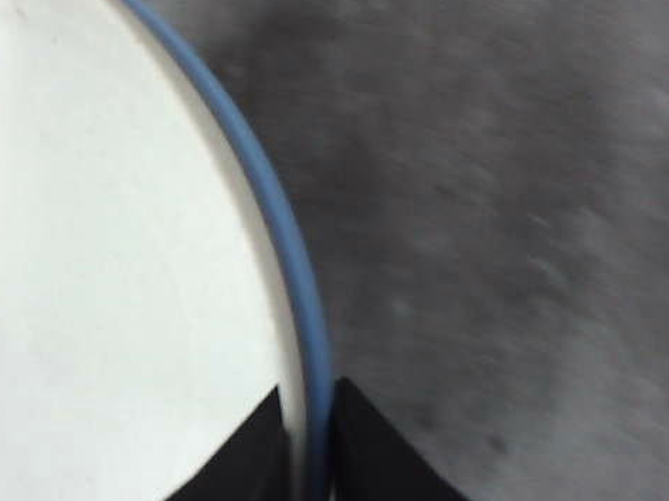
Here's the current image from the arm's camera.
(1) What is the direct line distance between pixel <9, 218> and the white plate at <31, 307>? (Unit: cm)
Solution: 2.5
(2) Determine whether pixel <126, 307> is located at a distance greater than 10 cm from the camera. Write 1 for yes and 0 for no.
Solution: 1
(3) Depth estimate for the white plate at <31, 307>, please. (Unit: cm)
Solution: 17.3
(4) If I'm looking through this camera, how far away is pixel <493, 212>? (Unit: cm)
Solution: 21.7
